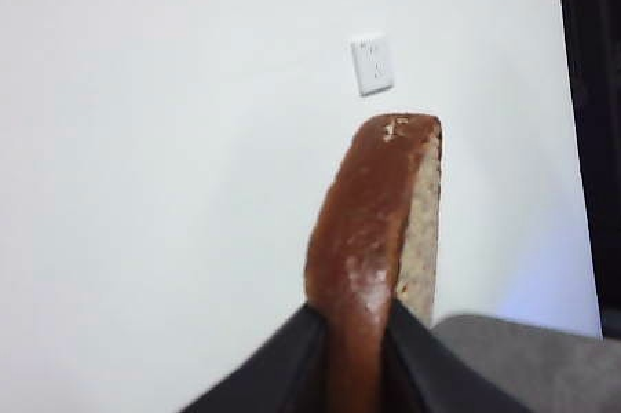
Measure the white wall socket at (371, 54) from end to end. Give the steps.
Real span ≈ 10.0 cm
Endpoints: (367, 33), (378, 93)
Span in pixels = √((378 − 367)² + (93 − 33)²) = 61 px
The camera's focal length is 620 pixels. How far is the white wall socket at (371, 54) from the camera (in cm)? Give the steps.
Distance from the camera = focal length × real span ÷ span in pixels = 620 × 10.0 ÷ 61 = 101.6 cm
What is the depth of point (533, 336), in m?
1.101
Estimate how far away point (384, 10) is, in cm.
105.3
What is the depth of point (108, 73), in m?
0.719
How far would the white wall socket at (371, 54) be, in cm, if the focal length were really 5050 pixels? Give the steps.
Distance from the camera = focal length × real span ÷ span in pixels = 5050 × 10.0 ÷ 61 = 827.9 cm
